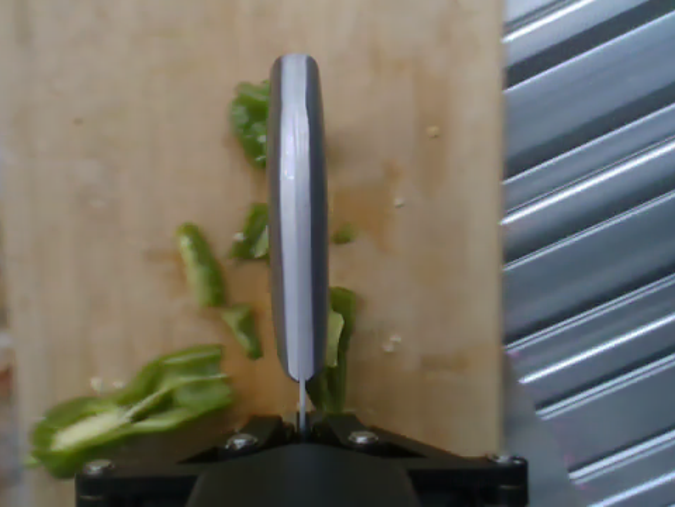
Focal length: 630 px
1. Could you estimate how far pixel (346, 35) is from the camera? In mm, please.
274 millimetres.
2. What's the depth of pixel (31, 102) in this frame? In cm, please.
27.5 centimetres.
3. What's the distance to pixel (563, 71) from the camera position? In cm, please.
30.0 centimetres.
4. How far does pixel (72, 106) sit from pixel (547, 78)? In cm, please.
21.6 centimetres.
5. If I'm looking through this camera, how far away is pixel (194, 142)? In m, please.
0.271 metres.
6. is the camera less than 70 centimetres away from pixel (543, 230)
Yes.
